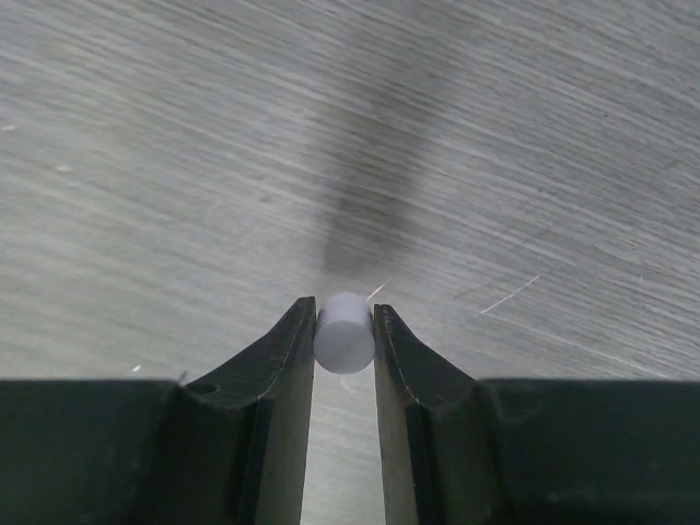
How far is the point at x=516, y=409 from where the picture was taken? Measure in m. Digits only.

0.03

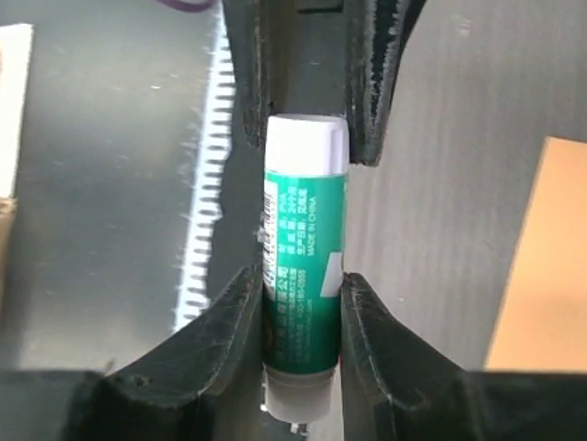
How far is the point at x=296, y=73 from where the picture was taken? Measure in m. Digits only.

0.44

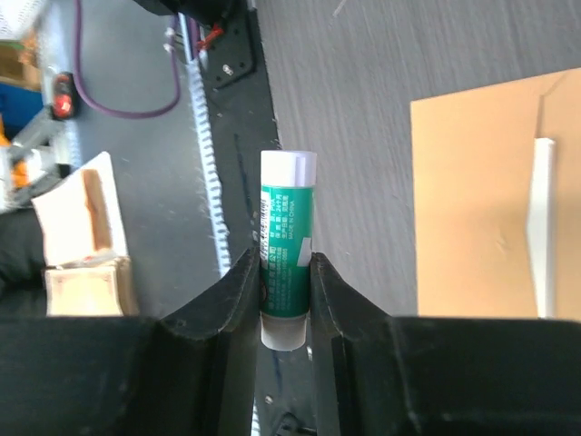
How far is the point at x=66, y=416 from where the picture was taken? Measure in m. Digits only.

0.03

